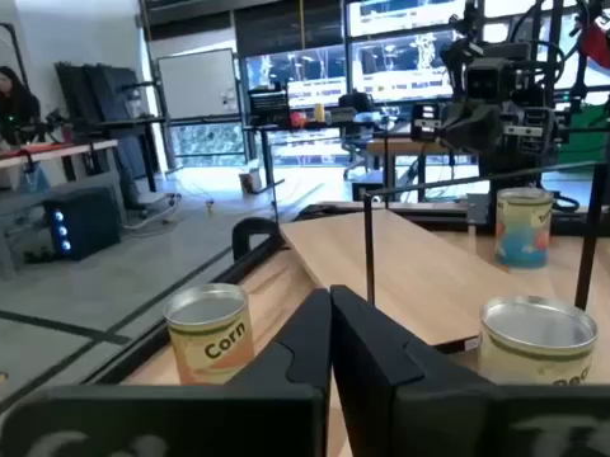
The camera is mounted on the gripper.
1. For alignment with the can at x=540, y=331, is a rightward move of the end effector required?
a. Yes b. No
a.
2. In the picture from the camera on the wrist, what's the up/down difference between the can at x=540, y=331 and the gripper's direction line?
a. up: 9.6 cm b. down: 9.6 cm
b.
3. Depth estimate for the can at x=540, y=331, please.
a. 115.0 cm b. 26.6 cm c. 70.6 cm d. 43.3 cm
b.
